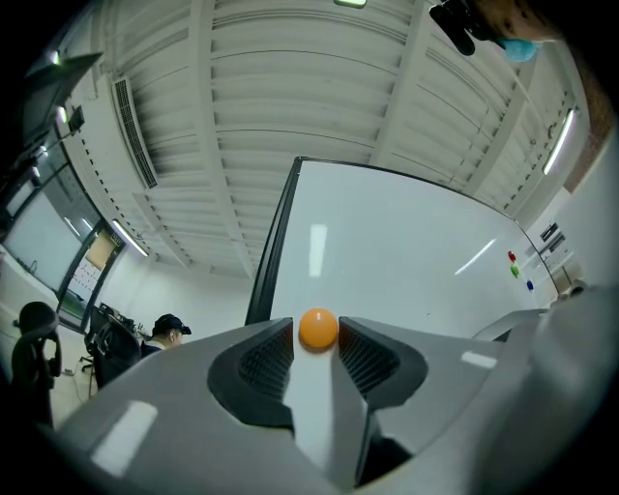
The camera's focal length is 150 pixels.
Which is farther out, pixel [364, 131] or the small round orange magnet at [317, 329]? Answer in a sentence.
As for pixel [364, 131] and the small round orange magnet at [317, 329], the farther away is pixel [364, 131].
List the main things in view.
In view are a gripper, a round orange object, a whiteboard with small colored magnets, black office chairs, a person in a dark cap, ceiling lights and a wall vent.
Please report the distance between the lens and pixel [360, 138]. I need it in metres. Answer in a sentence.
The camera is separated from pixel [360, 138] by 1.150 m.
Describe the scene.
A gripper with dark ribbed jaws is in front of a large whiteboard, with a small round orange object between the jaws. The room has a white ridged ceiling with bright strip lights. On the left, a person in a dark cap is near some black office chairs.
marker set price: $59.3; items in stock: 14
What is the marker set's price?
The marker set's price is $59.3.
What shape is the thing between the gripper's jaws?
It looks round, like a ball or disc.
